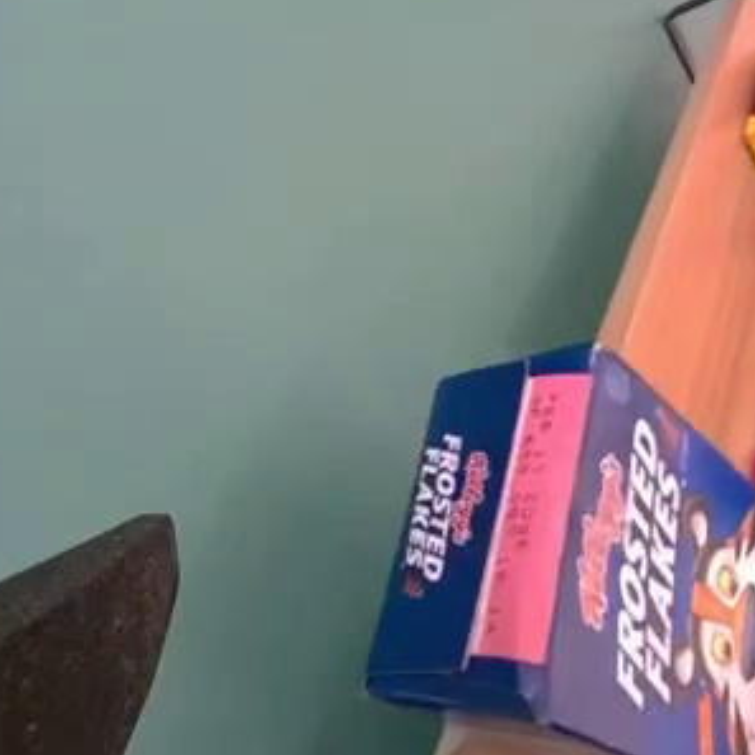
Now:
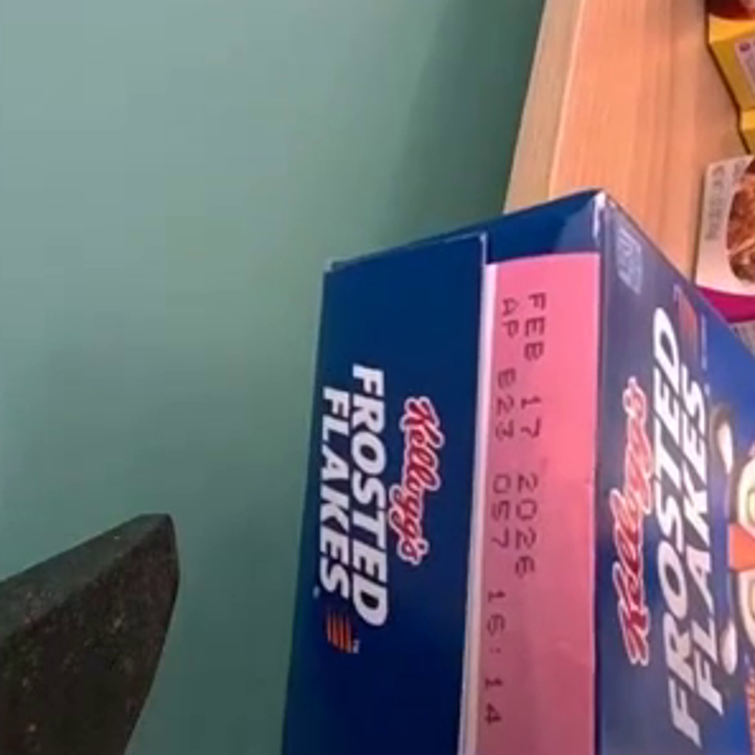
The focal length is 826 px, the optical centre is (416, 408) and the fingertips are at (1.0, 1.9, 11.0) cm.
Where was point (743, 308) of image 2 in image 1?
out of view
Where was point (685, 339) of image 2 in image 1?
[665, 444]
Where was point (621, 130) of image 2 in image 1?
[694, 324]
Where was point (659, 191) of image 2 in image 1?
[729, 373]
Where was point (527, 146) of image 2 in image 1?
[609, 335]
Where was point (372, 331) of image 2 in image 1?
[459, 415]
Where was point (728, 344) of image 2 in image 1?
[711, 461]
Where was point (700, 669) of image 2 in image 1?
[650, 662]
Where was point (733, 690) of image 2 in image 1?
[685, 696]
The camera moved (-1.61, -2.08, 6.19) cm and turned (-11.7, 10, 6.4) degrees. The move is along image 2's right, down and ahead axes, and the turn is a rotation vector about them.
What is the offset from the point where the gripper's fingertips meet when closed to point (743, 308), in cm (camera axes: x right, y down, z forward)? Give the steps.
In image 1: out of view, so can't triangulate
Depth by eye ~ 24.3 cm
Right of the camera = (x - centre x) * depth / focal length = (743 - 416) * 24.3 / 826 = 9.6 cm
Down from the camera = (y - centre y) * depth / focal length = (308 - 408) * 24.3 / 826 = -2.9 cm
Offset = (right, down, depth) - fingertips = (9.6, -2.9, 24.3) - (1.0, 1.9, 11.0) = (8.6, -4.8, 13.3) cm
Between the fingers? no
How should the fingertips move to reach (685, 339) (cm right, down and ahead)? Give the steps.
In image 1: (665, 444)
Lens distortion: small
Without the rotation = (665, 444) rotated by (11.7, -10, -6.4) degrees = (509, 256)
Disparity in x = 509 - 685 = -176 px
Pixels from centre = 509 - 416 = 93 px
Depth = (focal length * move right - pixels from centre * move ahead) / disparity = (826 * (-1.61) - 93 * 6.19) / (-176) = (-1329.86 - 575.67) / (-176) = -1905.53 / (-176) = 10.8 cm
Right of the camera = (x - centre x) * depth / focal length = (685 - 416) * 10.8 / 826 = 3.5 cm
Down from the camera = (y - centre y) * depth / focal length = (339 - 408) * 10.8 / 826 = -0.9 cm
Offset = (right, down, depth) - fingertips = (3.5, -0.9, 10.8) - (1.0, 1.9, 11.0) = (2.5, -2.8, -0.2) cm
Between the fingers? no
